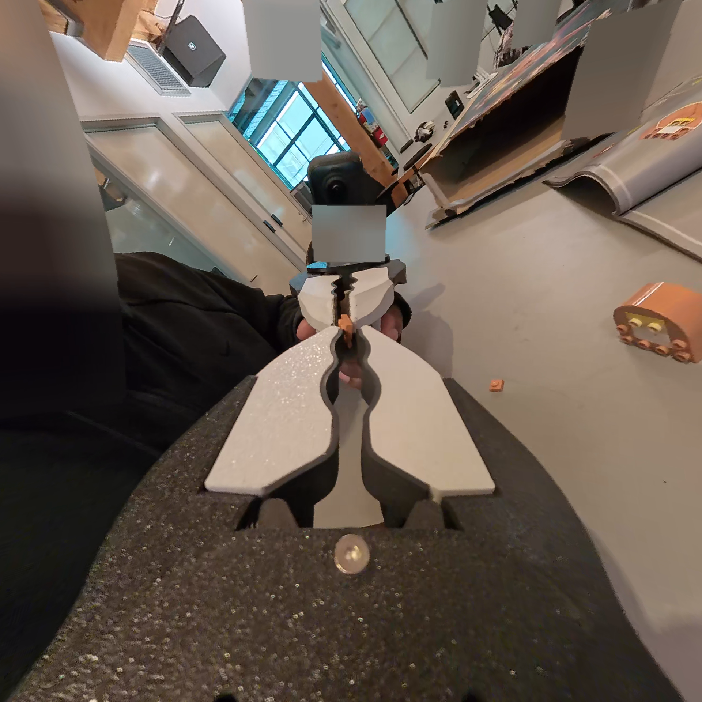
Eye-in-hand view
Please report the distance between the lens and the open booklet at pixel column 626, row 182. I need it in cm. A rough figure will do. About 20 cm
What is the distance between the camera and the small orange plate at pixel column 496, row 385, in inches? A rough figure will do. About 8 in
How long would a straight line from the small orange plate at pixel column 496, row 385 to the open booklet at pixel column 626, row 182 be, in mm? About 164 mm
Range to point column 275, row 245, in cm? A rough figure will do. About 332 cm
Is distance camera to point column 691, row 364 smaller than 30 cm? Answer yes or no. Yes
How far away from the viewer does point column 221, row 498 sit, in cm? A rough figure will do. About 6 cm
